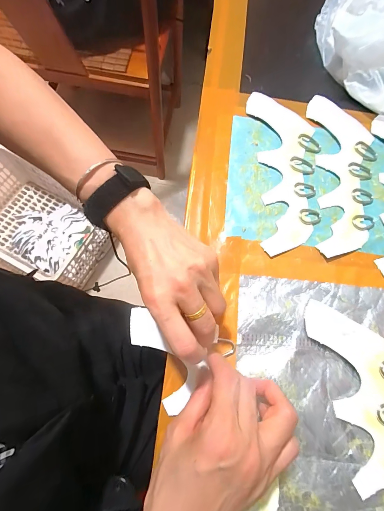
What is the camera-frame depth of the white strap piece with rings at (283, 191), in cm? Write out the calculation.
Edges: (259, 92), (277, 255)
True span parallel to the image plane: about 20.4 cm
Span in the image = sqrt((277 - 259)^2 + (255 - 92)^2) = 164 px
Focal length: about 270 px
Distance = focal length * true span / span in the image = 270 * 20.4 / 164 = 33.6 cm
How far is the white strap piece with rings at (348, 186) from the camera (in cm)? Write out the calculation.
Edges: (319, 95), (331, 258)
True span parallel to the image plane: about 20.6 cm
Span in the image = sqrt((331 - 319)^2 + (258 - 95)^2) = 163 px
Distance = focal length * true span / span in the image = 270 * 20.6 / 163 = 34.1 cm
